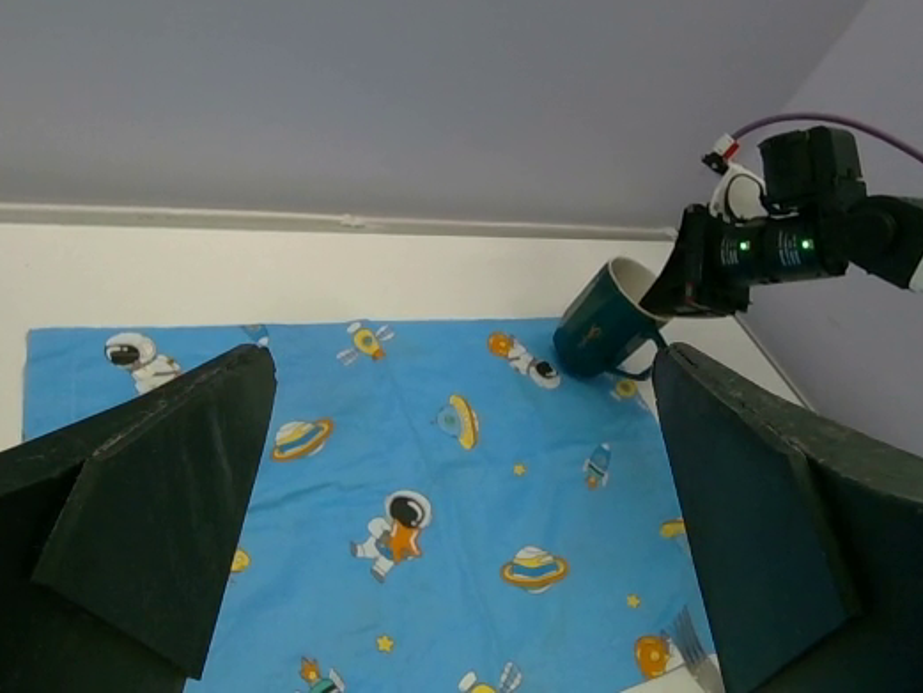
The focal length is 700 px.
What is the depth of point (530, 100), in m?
0.751
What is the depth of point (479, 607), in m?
0.494
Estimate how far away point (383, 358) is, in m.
0.627
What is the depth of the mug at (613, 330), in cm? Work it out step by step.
True size ≈ 12.1 cm
Endpoints: (590, 376), (646, 270)
Apparent size = √((646 - 590)² + (376 - 270)²) = 120 px
Depth = focal length × true size / apparent size = 700 × 12.1 / 120 = 70.6 cm
